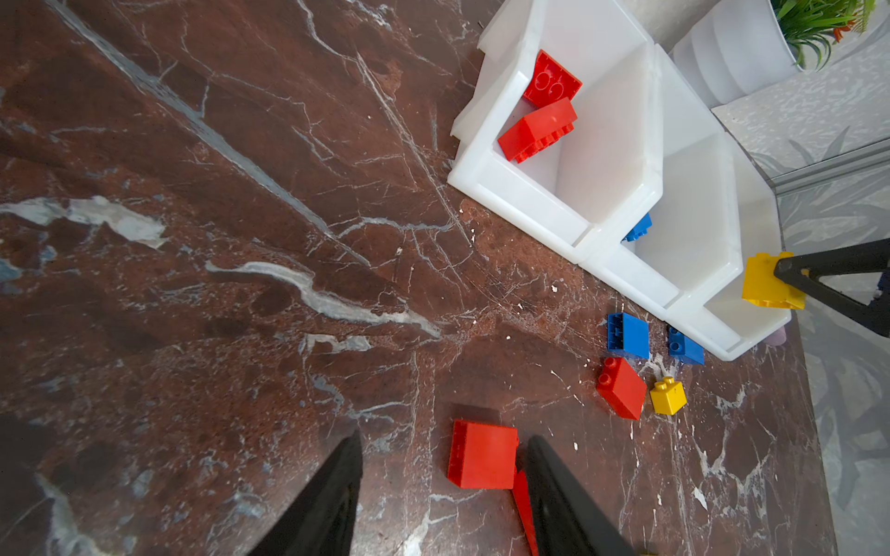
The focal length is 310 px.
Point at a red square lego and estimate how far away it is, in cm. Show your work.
Location: (483, 445)
Opposite edges: (450, 452), (514, 461)
Size in the image = √((514 − 450)² + (461 − 452)²) = 65 px
True size ≈ 4.0 cm
Distance from the camera = focal length × true size ÷ size in the image = 310 × 4.0 ÷ 65 = 19.1 cm
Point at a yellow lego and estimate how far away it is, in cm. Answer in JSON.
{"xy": [669, 396], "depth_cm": 28.9}
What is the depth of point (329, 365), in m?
0.164
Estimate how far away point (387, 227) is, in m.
0.195
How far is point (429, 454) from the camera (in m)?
0.182
